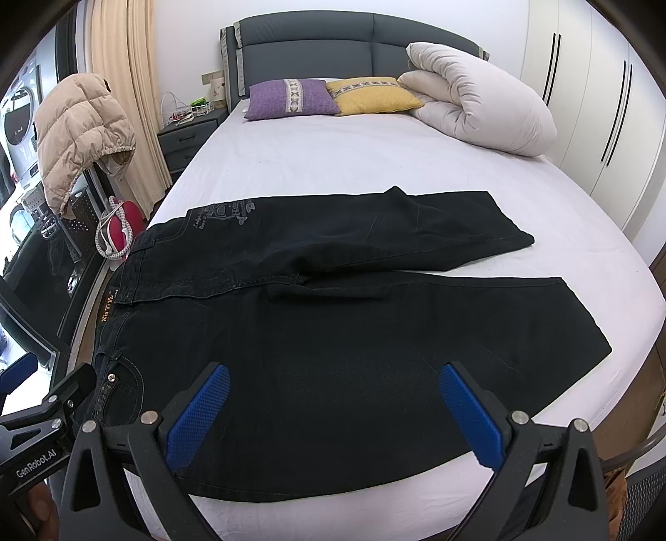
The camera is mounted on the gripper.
Looking at the rolled white duvet at column 479, row 117 and the spot at column 517, row 328, the camera sits closer to the spot at column 517, row 328.
Seen from the camera, the spot at column 515, row 225 lies at a depth of 0.442 meters.
The spot at column 483, row 289 appears at a camera distance of 0.320 meters.
Depth-wise, of the spot at column 304, row 501 and the spot at column 250, row 377, the nearer is the spot at column 304, row 501.
